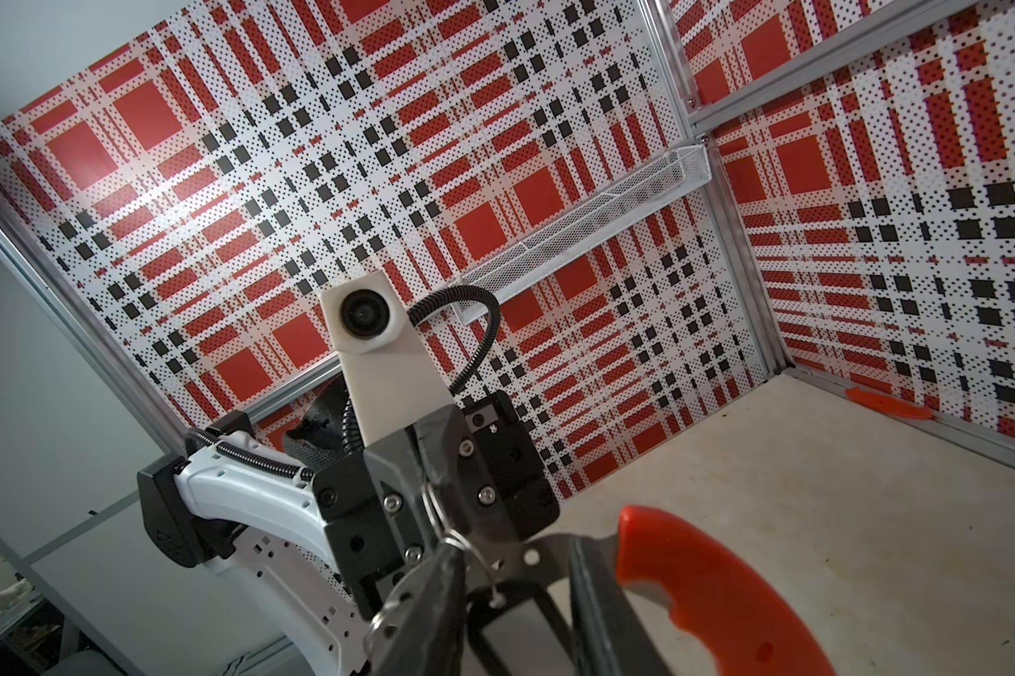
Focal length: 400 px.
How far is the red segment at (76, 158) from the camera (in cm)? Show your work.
Actual size ≈ 6.6 cm
Edges: (63, 167), (100, 143)
Size in the image = sqrt((100 - 63)^2 + (167 - 143)^2) = 44 px
Depth = focal length * actual size / size in the image = 400 * 6.6 / 44 = 60.0 cm
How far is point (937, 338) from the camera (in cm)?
50.6
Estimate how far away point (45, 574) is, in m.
0.765
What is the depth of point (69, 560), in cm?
76.2
